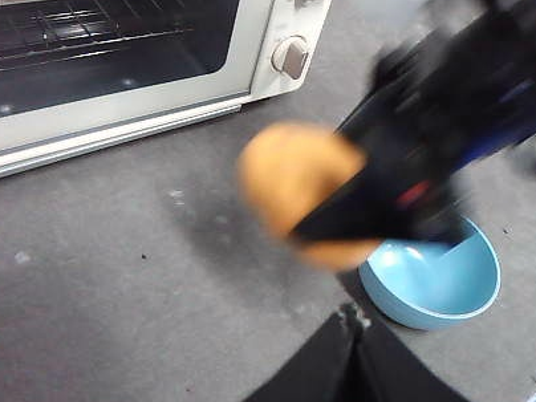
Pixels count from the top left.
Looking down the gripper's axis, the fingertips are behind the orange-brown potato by 187 mm.
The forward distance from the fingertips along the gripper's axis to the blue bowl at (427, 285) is 357 mm.
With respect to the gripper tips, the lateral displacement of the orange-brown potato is 31 mm to the left.
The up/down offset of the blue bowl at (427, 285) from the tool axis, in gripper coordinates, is 180 mm down.
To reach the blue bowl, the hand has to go right.
